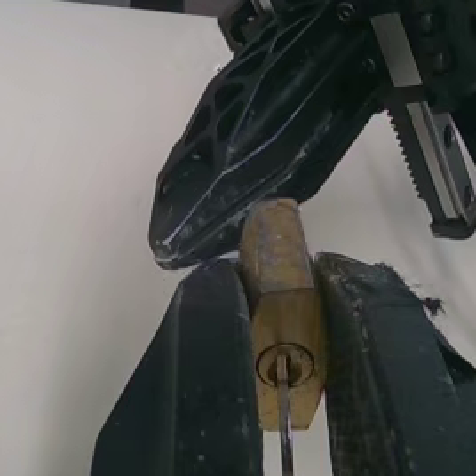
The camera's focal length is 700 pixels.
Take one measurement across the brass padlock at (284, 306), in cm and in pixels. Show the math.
Actual span ≈ 3.4 cm
Endpoints: (272, 202), (298, 428)
Span in the image = √((298 − 272)² + (428 − 202)²) = 227 px
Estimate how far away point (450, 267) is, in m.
0.345
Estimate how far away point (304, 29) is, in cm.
15.1
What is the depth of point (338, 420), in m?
0.084
